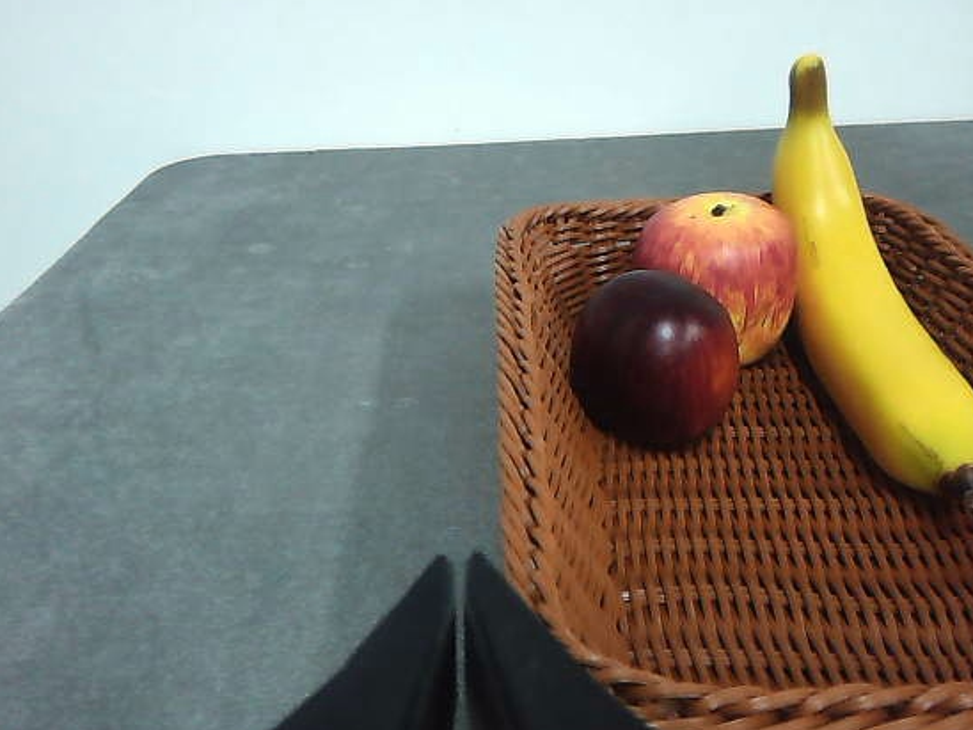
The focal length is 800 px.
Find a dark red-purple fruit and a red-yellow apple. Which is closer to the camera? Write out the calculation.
Dark red-purple fruit: at (656, 357), depth ≈ 28.9 cm
Red-yellow apple: at (727, 260), depth ≈ 32.4 cm
Depths: 28.9 < 32.4
Closer to the camera: dark red-purple fruit
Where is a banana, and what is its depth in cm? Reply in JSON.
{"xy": [869, 322], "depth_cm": 31.5}
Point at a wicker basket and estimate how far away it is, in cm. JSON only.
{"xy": [563, 546], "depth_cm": 21.8}
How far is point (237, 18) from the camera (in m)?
0.651
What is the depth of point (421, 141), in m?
0.699
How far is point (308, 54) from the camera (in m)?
0.663
